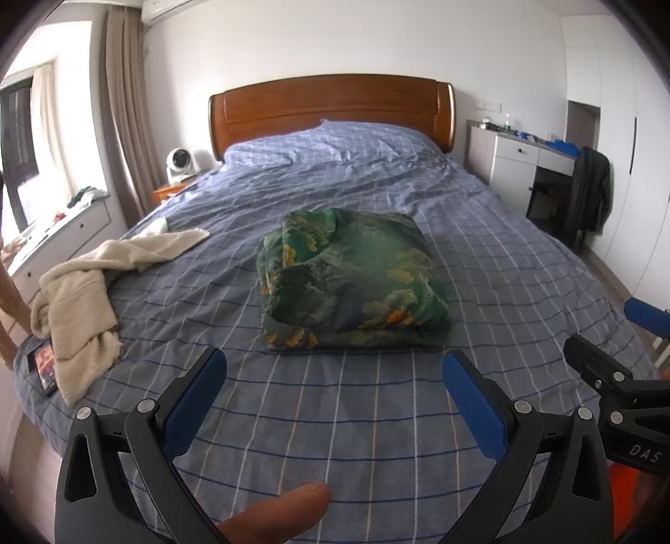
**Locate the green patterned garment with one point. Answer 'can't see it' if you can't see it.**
x=352, y=285

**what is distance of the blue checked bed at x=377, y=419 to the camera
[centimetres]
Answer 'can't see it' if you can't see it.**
26.9 centimeters

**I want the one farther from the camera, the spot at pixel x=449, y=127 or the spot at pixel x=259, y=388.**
the spot at pixel x=449, y=127

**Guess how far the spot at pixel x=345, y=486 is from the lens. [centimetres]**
20.4 centimeters

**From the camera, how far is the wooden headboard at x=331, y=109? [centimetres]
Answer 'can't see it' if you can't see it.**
150.0 centimeters

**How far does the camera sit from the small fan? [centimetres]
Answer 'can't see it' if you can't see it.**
172.5 centimeters

